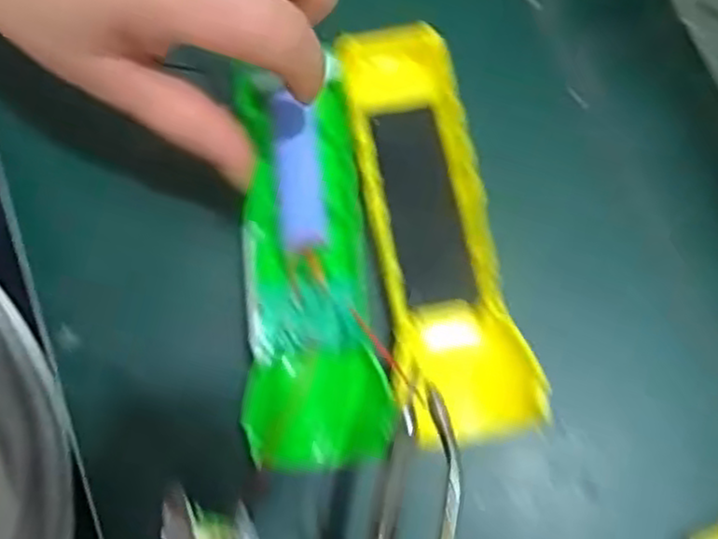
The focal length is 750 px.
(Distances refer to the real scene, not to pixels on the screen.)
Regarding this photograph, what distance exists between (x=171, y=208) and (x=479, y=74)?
0.150 metres

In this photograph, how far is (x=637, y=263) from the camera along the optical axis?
1.040 ft

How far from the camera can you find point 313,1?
0.226 metres

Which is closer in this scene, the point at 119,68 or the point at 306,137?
the point at 119,68

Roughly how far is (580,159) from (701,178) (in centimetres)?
5.0

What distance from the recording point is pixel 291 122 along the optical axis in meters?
0.287

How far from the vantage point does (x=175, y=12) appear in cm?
20.9

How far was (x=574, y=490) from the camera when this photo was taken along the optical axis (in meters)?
0.298

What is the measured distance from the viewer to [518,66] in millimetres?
335

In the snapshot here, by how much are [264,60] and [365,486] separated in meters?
0.161

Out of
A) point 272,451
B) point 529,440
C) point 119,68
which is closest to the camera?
point 119,68

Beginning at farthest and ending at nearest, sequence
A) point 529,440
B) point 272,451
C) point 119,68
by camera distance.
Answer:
point 529,440 → point 272,451 → point 119,68

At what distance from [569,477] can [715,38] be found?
202 millimetres

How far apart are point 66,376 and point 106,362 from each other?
16mm

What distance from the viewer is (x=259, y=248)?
0.919 ft

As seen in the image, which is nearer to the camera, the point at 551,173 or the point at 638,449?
the point at 638,449

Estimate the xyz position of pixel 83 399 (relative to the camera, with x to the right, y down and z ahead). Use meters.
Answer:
(-0.109, 0.052, 0.296)

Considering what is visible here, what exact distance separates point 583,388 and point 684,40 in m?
0.161

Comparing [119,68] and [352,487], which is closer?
[119,68]

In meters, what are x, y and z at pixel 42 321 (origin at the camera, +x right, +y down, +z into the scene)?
(-0.128, 0.021, 0.301)

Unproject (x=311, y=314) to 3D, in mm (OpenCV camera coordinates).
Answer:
(-17, 17, 275)

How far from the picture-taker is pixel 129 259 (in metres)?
0.311

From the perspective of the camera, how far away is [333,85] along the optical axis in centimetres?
30.9
